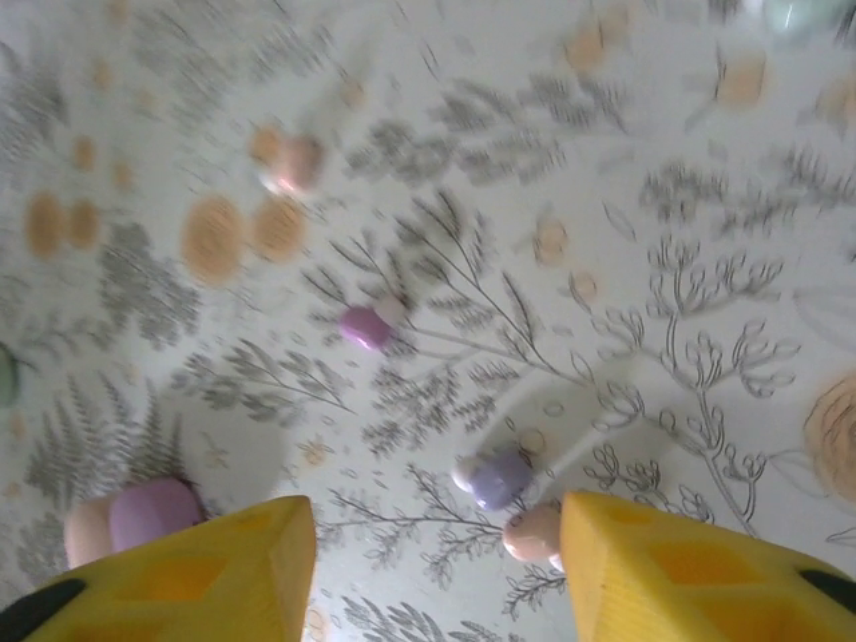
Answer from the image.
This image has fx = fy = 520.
**Question:** If you flipped this picture across its vertical axis, on which side of the pink earbud located at (363, 328) would the loose lilac earbud located at (502, 476) be: right or left?
**Answer:** left

**Question:** From this camera angle, which side of the loose lilac earbud located at (502, 476) should you search to find the pink earbud located at (363, 328): left or right?
**Answer:** left

